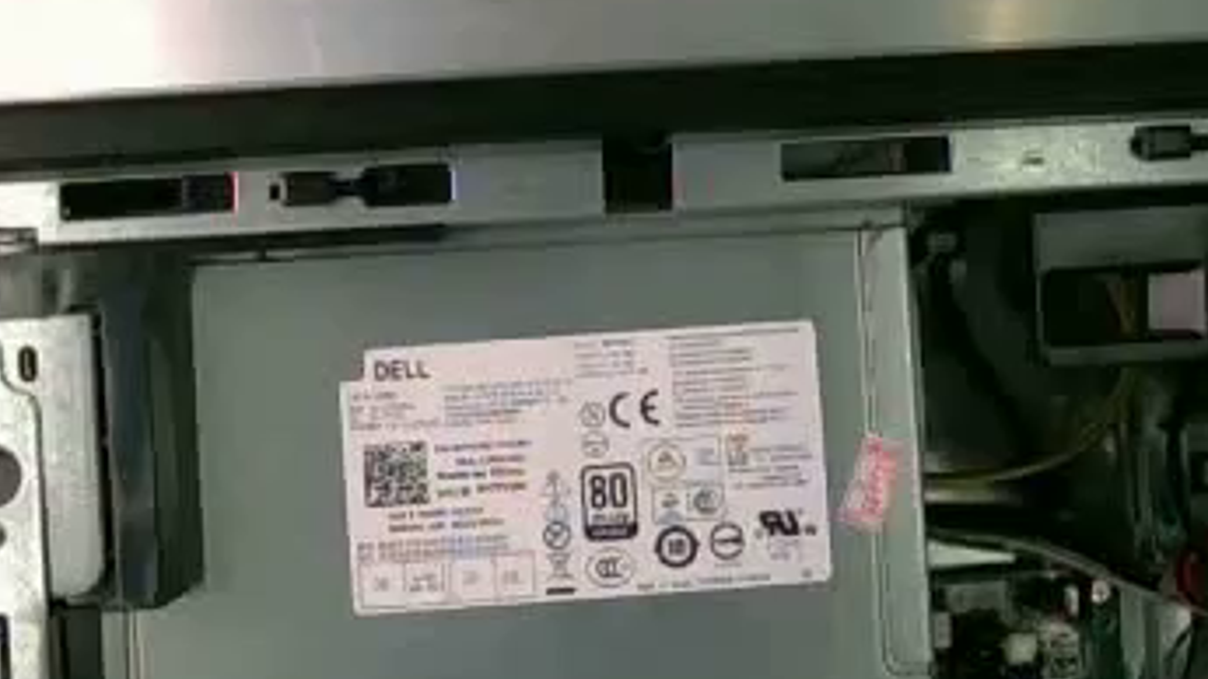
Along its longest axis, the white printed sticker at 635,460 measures 8 cm.
